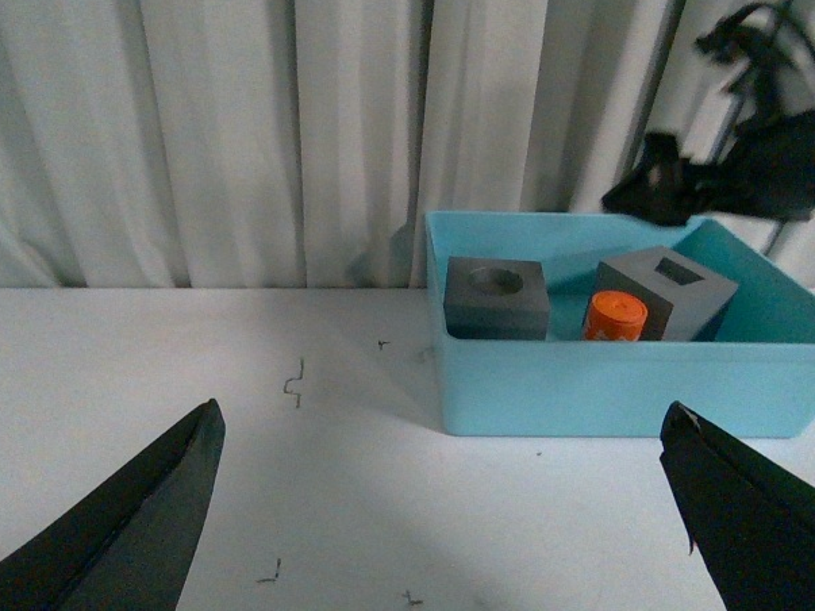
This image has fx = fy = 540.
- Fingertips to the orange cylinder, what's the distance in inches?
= 15.6
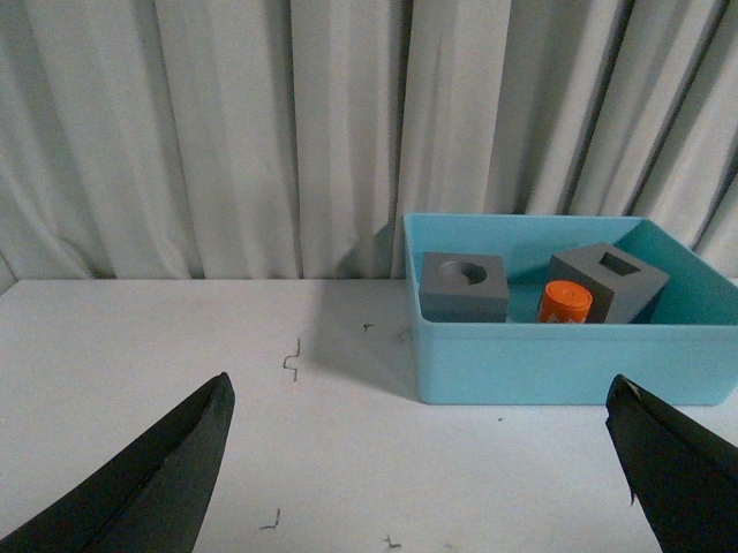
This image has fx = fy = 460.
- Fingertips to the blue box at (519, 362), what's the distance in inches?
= 13.0
